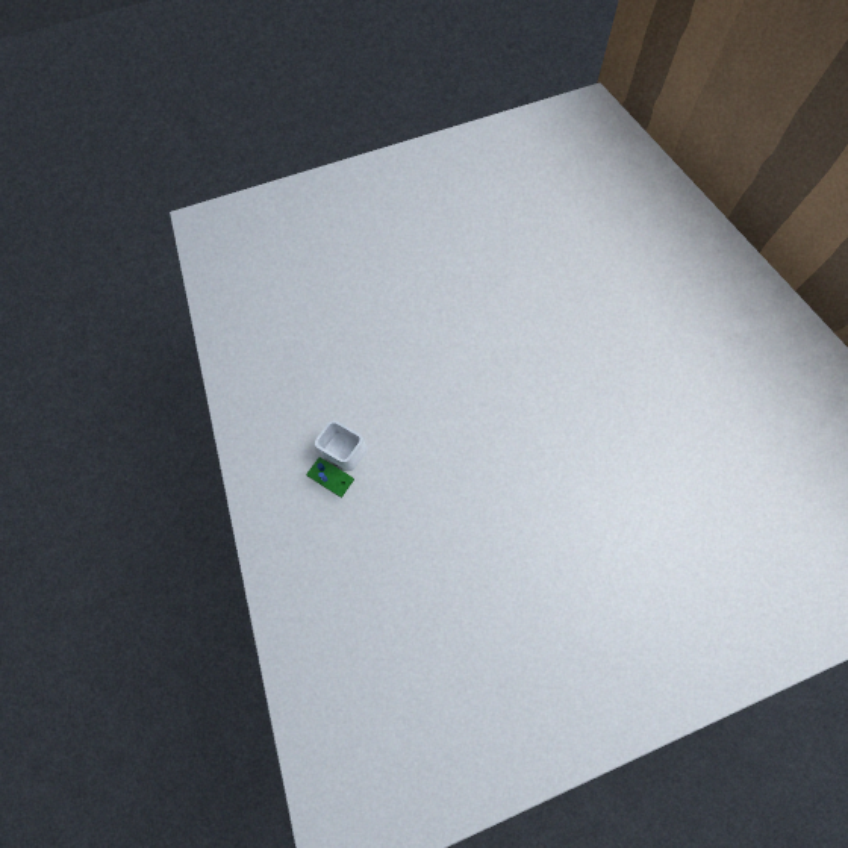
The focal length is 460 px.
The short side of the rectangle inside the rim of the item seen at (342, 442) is 2 inches.
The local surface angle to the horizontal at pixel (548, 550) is 0 deg.
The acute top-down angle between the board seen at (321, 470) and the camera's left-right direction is 32 deg.
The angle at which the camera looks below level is 65 deg.
